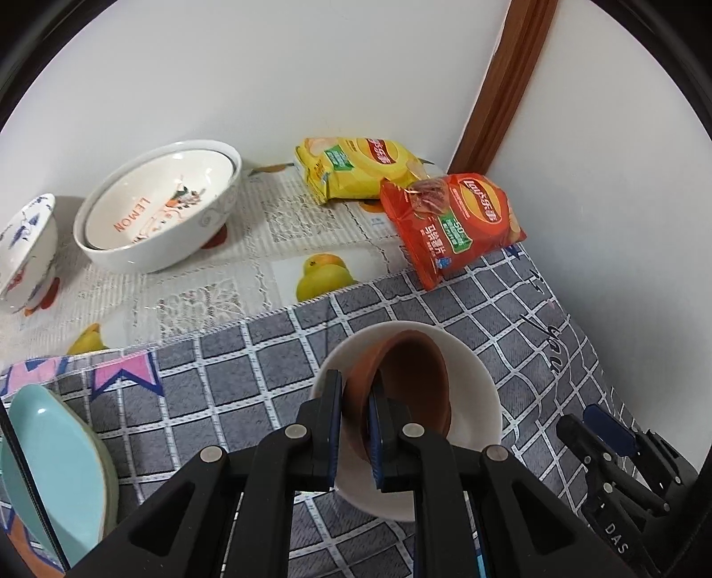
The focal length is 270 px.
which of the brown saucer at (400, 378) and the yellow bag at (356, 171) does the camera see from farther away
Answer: the yellow bag
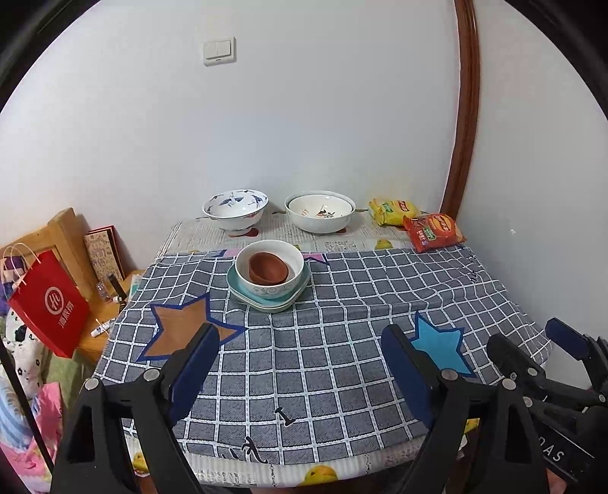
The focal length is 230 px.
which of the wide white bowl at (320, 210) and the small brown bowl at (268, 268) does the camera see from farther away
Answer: the wide white bowl
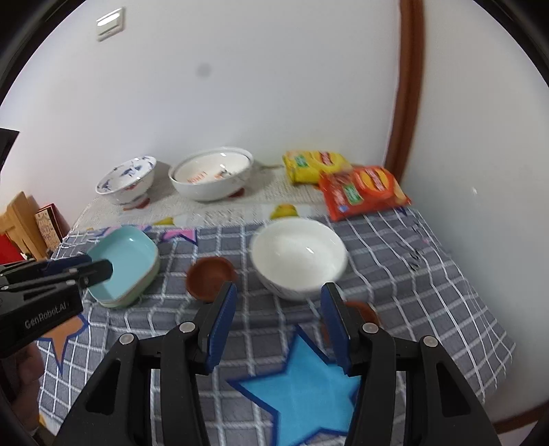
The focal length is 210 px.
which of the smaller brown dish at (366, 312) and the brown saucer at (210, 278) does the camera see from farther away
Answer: the brown saucer
